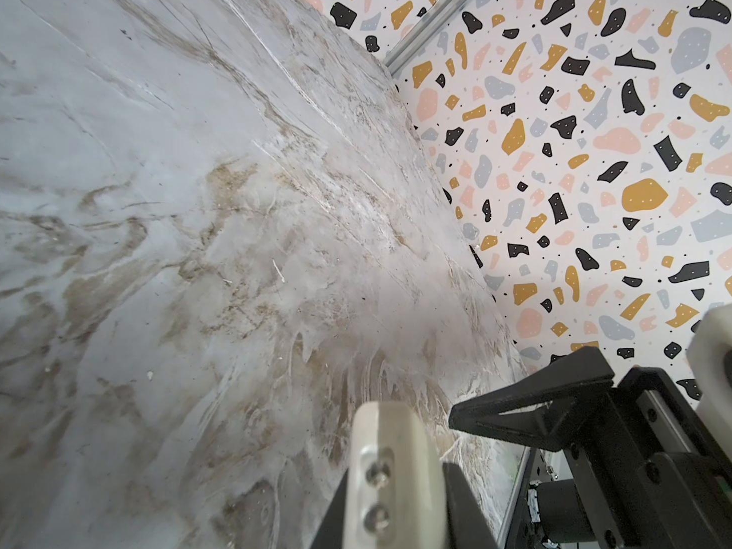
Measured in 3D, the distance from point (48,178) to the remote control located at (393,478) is 21.6 cm.
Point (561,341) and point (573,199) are 26.4 cm apart.
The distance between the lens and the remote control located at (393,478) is 6.5 cm.
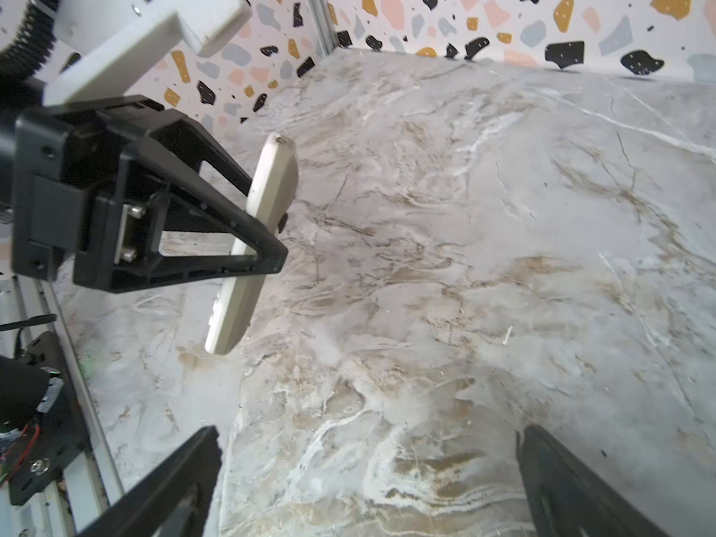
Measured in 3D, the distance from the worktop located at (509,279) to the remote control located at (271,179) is 23.6 cm.
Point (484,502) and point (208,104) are 75.8 cm apart.
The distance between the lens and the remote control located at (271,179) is 15.6 cm.
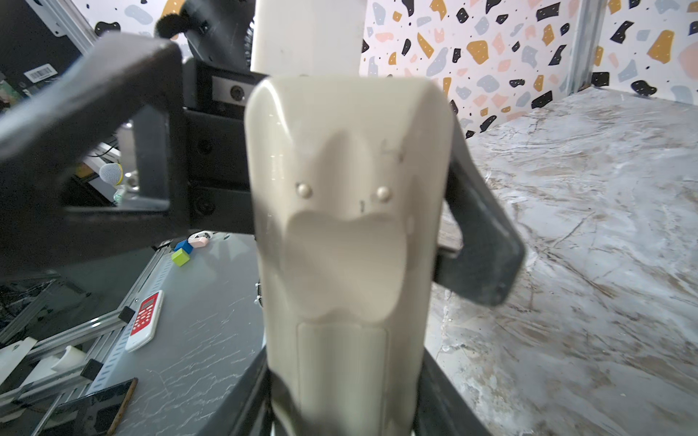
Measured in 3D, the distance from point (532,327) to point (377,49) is 57.7 cm.
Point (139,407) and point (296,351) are 52.3 cm apart.
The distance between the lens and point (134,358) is 48.0 cm.
